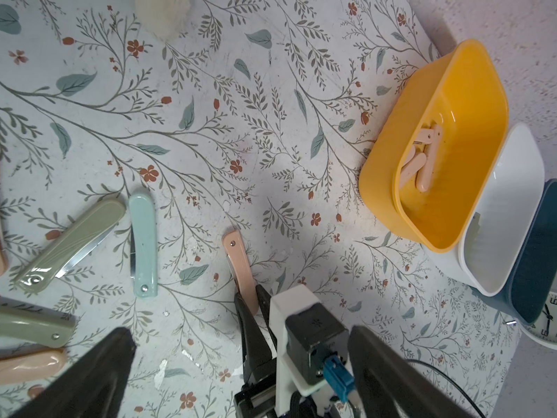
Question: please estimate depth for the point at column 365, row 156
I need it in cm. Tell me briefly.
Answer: 34.1 cm or so.

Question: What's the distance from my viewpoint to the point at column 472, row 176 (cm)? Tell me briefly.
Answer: Roughly 39.9 cm.

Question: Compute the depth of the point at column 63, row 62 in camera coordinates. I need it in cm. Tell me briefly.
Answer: It's roughly 17.0 cm from the lens.

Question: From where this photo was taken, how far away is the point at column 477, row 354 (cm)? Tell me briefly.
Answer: 53.6 cm.

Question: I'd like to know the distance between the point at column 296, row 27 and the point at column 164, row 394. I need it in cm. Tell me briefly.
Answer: 40.5 cm or so.

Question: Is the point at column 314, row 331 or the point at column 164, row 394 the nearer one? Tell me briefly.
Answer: The point at column 314, row 331, I think.

